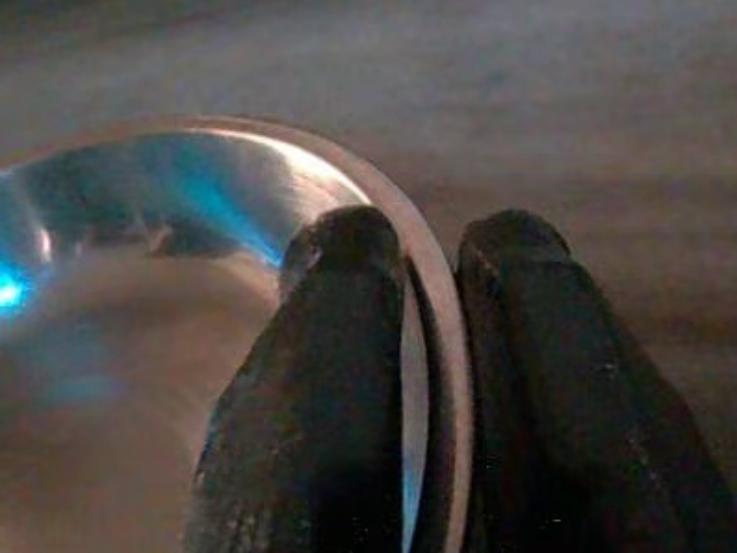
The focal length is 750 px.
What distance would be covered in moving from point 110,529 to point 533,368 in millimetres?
94

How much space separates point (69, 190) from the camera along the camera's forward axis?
6.70 inches

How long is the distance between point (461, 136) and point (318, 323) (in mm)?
97

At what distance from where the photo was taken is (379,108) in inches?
6.80

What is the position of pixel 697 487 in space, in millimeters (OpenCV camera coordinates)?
(26, 17, 61)

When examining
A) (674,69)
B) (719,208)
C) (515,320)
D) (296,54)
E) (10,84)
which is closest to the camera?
(515,320)

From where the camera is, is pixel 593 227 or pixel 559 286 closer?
pixel 559 286

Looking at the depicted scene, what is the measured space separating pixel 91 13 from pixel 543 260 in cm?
24.8

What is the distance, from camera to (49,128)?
221 mm

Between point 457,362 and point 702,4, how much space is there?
0.12 metres

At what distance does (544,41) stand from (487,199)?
0.06 m

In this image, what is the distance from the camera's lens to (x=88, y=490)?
14.0 cm

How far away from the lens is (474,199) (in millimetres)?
143

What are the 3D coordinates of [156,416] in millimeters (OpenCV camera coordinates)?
(-40, 26, 146)

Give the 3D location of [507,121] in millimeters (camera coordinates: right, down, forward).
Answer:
(30, -33, 158)

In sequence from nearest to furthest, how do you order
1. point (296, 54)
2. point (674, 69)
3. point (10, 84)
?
point (674, 69), point (296, 54), point (10, 84)

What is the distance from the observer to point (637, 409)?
0.06 meters

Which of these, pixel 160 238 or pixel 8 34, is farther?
pixel 8 34

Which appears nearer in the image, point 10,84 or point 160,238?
point 160,238

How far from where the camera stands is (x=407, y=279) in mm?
110

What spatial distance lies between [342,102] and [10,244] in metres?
0.08

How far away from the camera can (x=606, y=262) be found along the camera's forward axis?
0.406 feet

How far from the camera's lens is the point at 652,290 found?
11.7 centimetres
